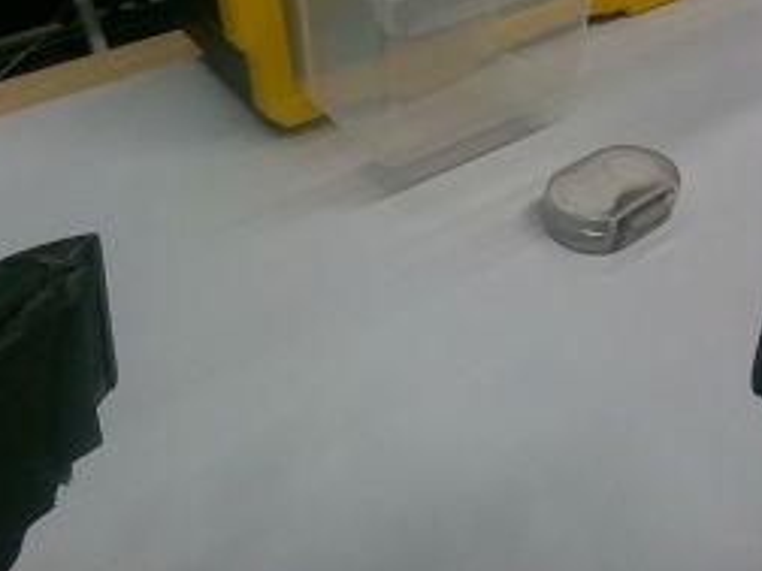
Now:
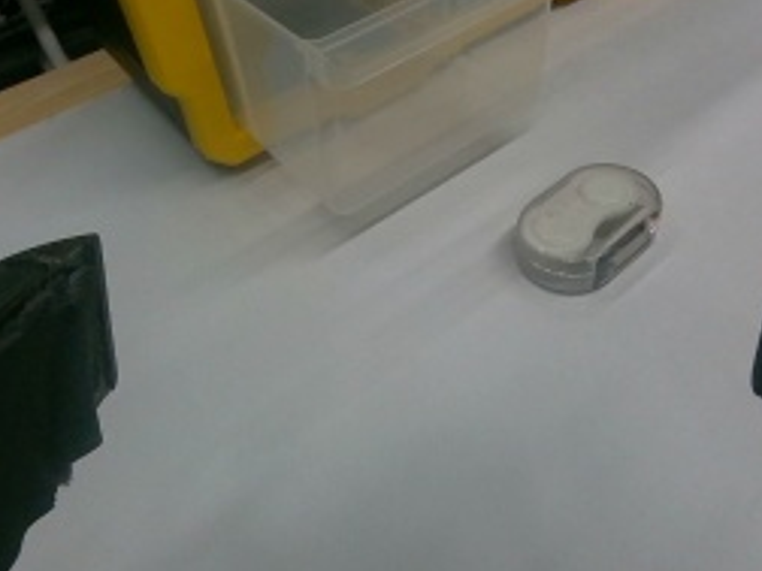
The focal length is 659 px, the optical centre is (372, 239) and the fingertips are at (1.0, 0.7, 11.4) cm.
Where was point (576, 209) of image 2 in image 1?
[601, 180]
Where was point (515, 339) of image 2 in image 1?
[536, 286]
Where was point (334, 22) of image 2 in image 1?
out of view
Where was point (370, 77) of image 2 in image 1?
[430, 30]
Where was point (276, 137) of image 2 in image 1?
[333, 104]
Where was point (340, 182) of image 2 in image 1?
[387, 147]
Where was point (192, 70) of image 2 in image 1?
[264, 29]
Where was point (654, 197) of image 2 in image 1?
[674, 178]
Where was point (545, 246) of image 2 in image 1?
[571, 207]
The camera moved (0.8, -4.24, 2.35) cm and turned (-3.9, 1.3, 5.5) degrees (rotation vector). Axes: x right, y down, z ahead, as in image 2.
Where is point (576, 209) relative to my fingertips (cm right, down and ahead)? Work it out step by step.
Same point in image 1: (601, 180)
Lens distortion: small
Corrected for the turn = (601, 180) rotated by (3.9, -1.3, -5.5) degrees = (578, 114)
Parallax in y = 114 − 209 = -95 px
Pixels from centre = 114 − 239 = -125 px
Depth = (focal length × move down − pixels from centre × move ahead) ÷ parallax = (659 × (-4.24) − (-125) × 2.35) ÷ (-95) = (-2794.16 − (-293.75)) ÷ (-95) = -2500.41 ÷ (-95) = 26.3 cm
Right of the camera = (x − centre x) × depth ÷ focal length = (576 − 372) × 26.3 ÷ 659 = 8.1 cm
Down from the camera = (y − centre y) × depth ÷ focal length = (209 − 239) × 26.3 ÷ 659 = -1.2 cm
Offset = (right, down, depth) − fingertips = (8.1, -1.2, 26.3) − (1.0, 0.7, 11.4) = (7.1, -1.9, 14.9) cm
Between the fingers? no
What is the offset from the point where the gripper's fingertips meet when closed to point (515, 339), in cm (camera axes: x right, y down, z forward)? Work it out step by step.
Same point in image 1: (536, 286)
Lens distortion: small
Corrected for the turn = (536, 286) rotated by (3.9, -1.3, -5.5) degrees = (522, 226)
Parallax in y = 226 − 339 = -113 px
Pixels from centre = 226 − 239 = -13 px
Depth = (focal length × move down − pixels from centre × move ahead) ÷ parallax = (659 × (-4.24) − (-13) × 2.35) ÷ (-113) = (-2794.16 − (-30.55)) ÷ (-113) = -2763.61 ÷ (-113) = 24.5 cm
Right of the camera = (x − centre x) × depth ÷ focal length = (515 − 372) × 24.5 ÷ 659 = 5.3 cm
Down from the camera = (y − centre y) × depth ÷ focal length = (339 − 239) × 24.5 ÷ 659 = 3.7 cm
Offset = (right, down, depth) − fingertips = (5.3, 3.7, 24.5) − (1.0, 0.7, 11.4) = (4.3, 3.0, 13.1) cm
Between the fingers? no
